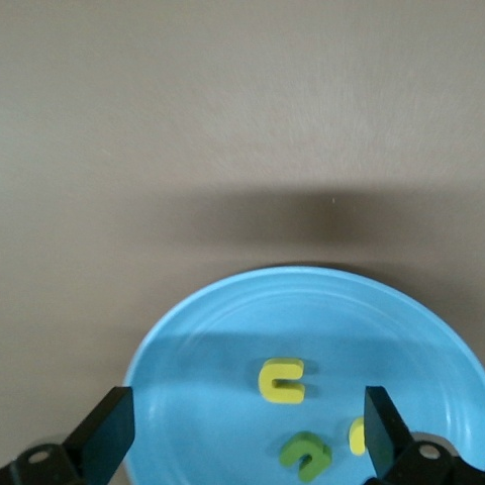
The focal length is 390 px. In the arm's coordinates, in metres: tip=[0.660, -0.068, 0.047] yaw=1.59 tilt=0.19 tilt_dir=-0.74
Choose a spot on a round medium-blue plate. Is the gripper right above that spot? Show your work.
Round medium-blue plate: at (191, 354)
Going straight down, the gripper lands at: (266, 344)
Offset right in the image: about -0.041 m
Offset up in the image: about -0.006 m
Image right, in the arm's axes = (cos(yaw), sin(yaw)) = (cos(1.59), sin(1.59)) = (-0.019, 1.000)
Image up, in the arm's axes = (-sin(yaw), cos(yaw)) = (-1.000, -0.019)
Move = offset right * image right + offset up * image up = -0.041 * (-0.019, 1.000) + (-0.006) * (-1.000, -0.019) = (0.007, -0.041) m
Goal = tip + move = (0.660, -0.068) + (0.007, -0.041) = (0.667, -0.109) m
Length of the move = sqrt(0.007^2 + (-0.041)^2) = 0.042 m
Lined up (within 0.02 m)? 0.042 >= 0.02, so no
